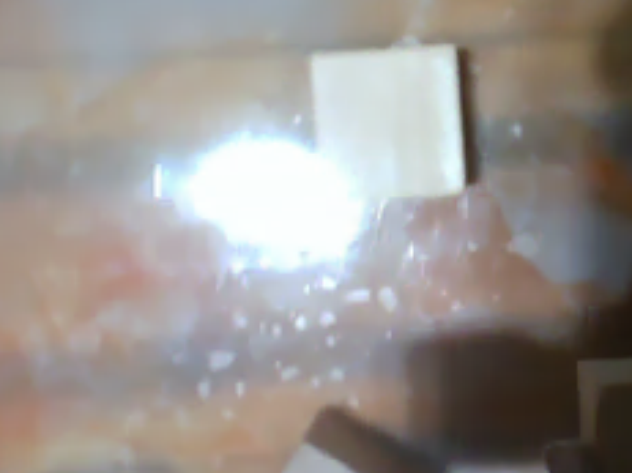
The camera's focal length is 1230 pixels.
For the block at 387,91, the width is 0.028m.
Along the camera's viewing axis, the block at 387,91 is 0.244m out.
